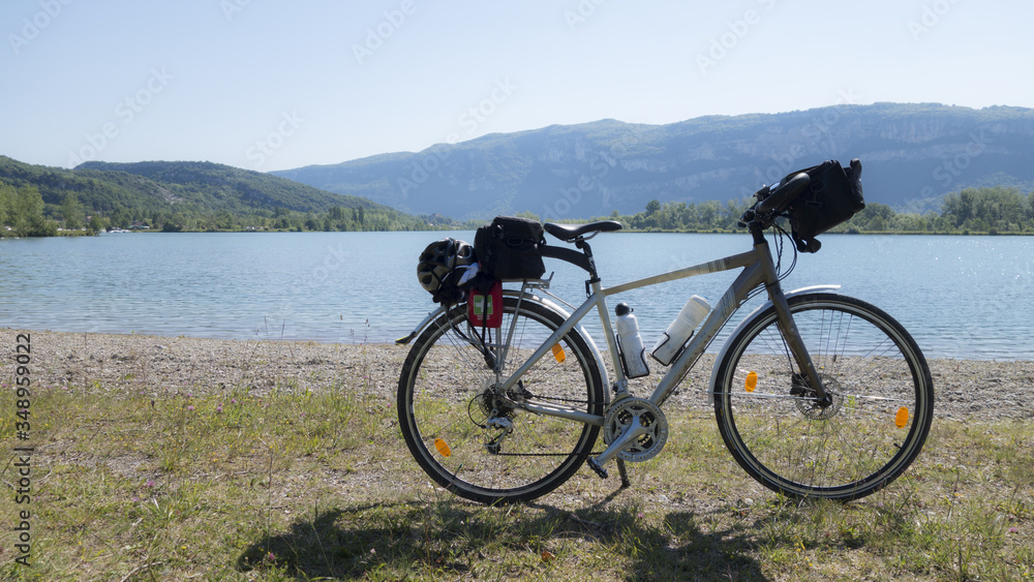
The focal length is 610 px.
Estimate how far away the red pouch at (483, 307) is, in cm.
345.3
